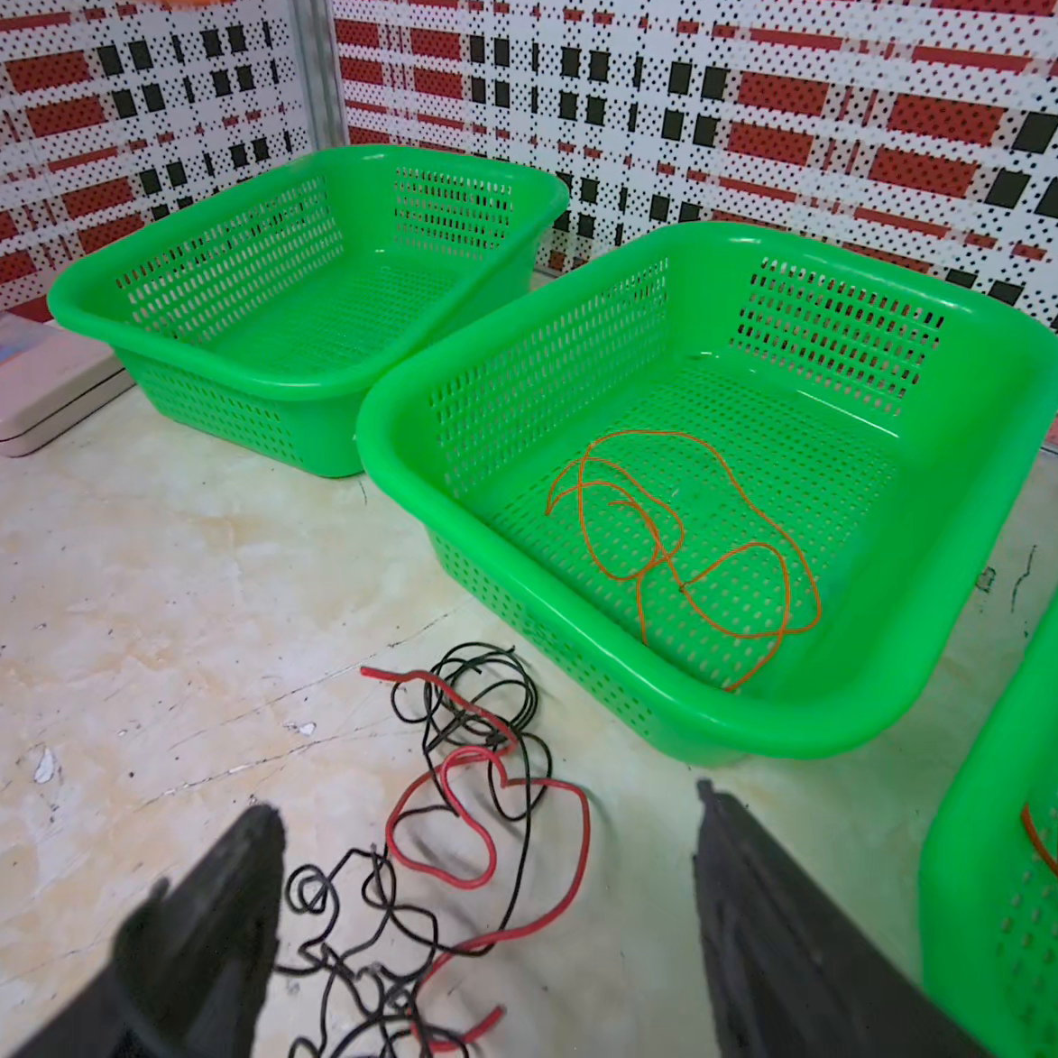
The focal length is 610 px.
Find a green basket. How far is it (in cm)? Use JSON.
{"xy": [869, 387], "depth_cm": 43.9}
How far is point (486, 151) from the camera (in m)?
0.676
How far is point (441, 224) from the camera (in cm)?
61.9
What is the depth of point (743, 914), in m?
0.080
